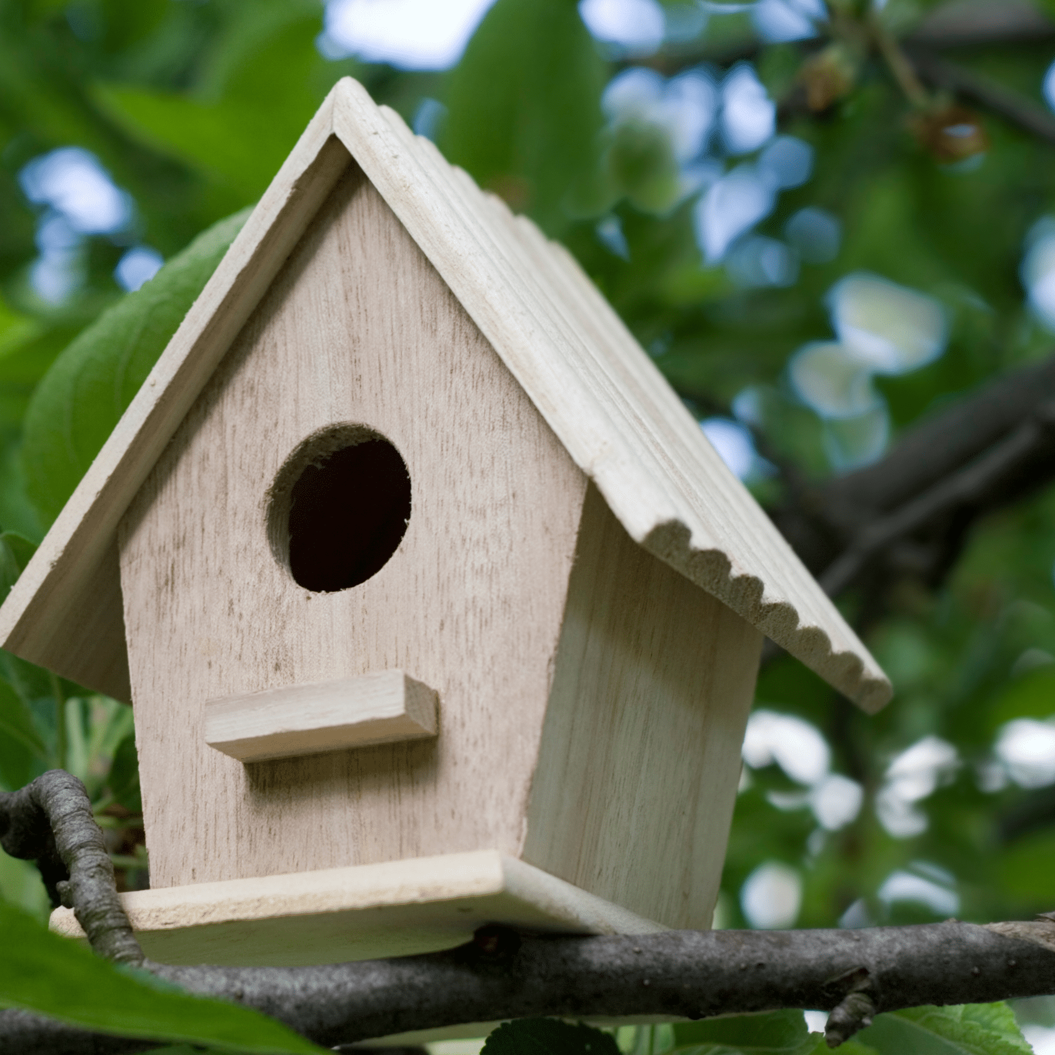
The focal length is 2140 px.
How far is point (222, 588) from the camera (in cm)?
37.9
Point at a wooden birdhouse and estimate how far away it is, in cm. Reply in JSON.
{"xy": [414, 586], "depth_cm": 35.6}
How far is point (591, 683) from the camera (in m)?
0.352
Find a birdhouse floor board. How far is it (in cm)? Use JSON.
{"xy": [358, 912], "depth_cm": 33.2}
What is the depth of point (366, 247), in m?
0.379
